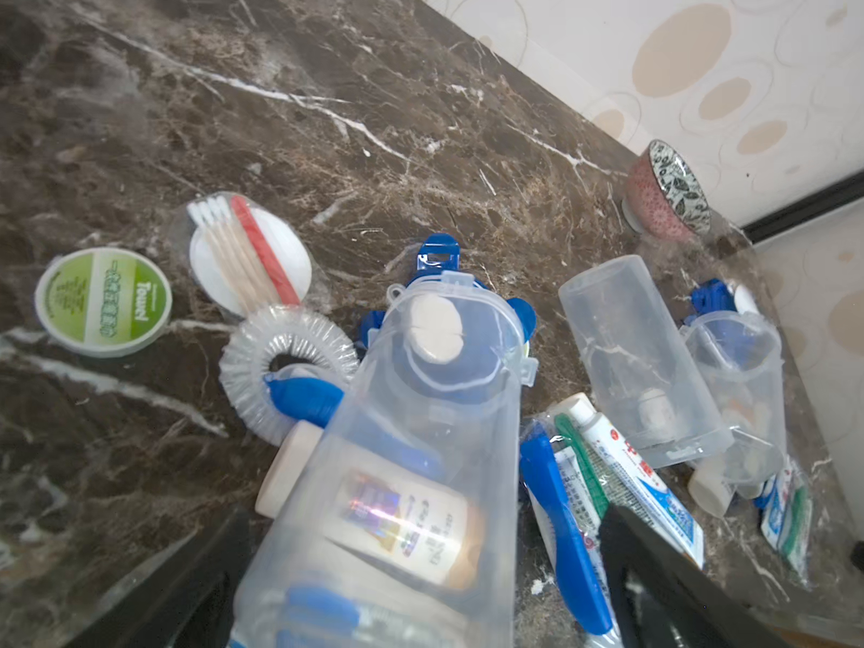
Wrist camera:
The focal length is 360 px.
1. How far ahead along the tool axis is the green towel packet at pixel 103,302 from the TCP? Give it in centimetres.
8.2 cm
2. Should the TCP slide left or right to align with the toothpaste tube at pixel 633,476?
right
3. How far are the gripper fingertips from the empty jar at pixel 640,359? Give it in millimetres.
248 mm
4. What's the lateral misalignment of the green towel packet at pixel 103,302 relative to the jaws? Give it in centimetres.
left 13.9 cm
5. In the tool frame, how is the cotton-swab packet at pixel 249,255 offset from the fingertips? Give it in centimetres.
left 9.3 cm, up 3.1 cm, forward 12.7 cm
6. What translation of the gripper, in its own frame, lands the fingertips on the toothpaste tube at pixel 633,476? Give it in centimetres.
right 12.7 cm, down 8.7 cm, forward 9.3 cm
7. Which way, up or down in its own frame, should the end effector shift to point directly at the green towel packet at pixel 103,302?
up
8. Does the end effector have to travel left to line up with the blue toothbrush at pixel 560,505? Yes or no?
no
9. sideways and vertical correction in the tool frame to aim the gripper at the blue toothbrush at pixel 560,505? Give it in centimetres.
right 7.9 cm, down 9.3 cm
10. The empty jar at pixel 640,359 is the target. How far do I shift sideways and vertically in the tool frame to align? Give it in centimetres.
right 16.7 cm, down 6.0 cm
